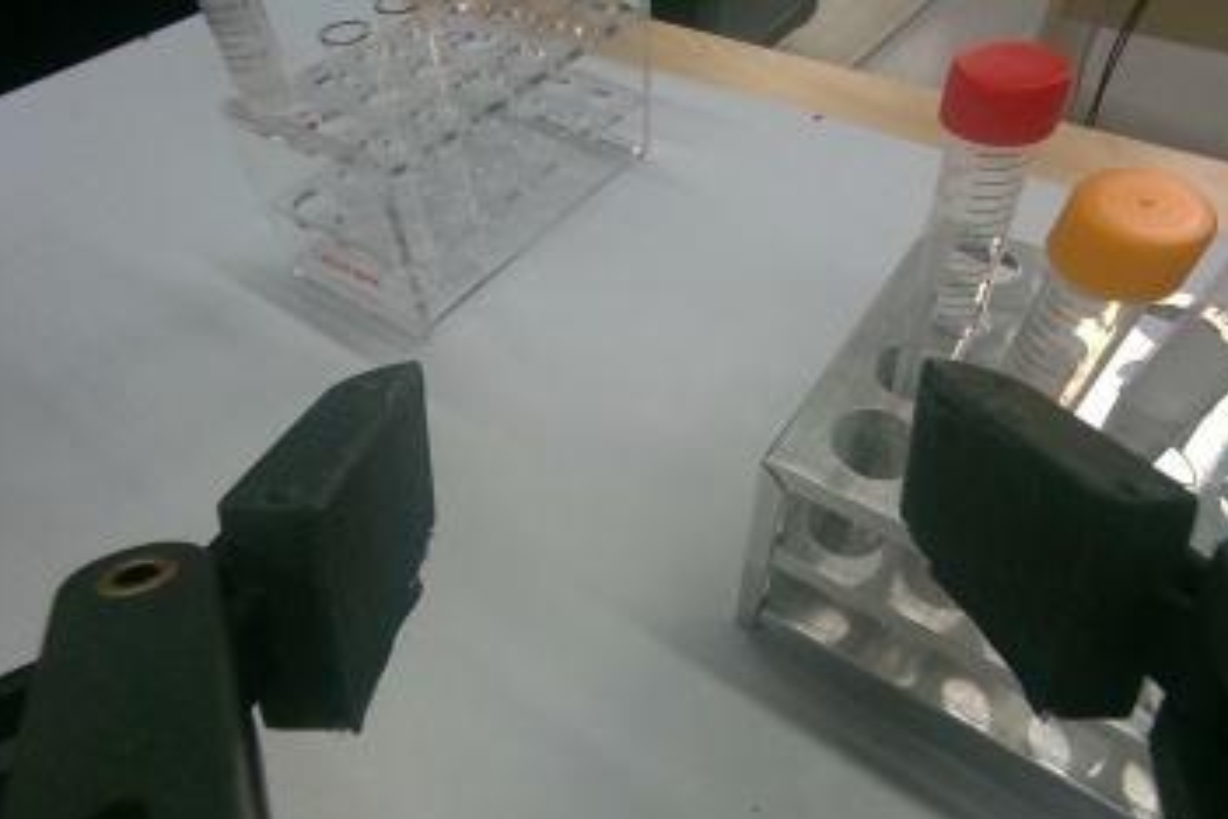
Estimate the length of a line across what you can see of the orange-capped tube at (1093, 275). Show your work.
True span ≈ 1.7 cm
Endpoints: (1046, 244), (1142, 308)
Span in pixels = sqrt((1142 - 1046)^2 + (308 - 244)^2) = 115 px
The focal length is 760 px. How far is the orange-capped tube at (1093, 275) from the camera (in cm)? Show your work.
Distance from the camera = focal length * true span / span in pixels = 760 * 1.7 / 115 = 11.2 cm
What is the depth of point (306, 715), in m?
0.074
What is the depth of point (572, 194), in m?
0.340
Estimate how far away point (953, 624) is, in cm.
16.3
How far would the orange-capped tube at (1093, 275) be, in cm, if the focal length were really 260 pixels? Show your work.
Distance from the camera = focal length * true span / span in pixels = 260 * 1.7 / 115 = 3.8 cm
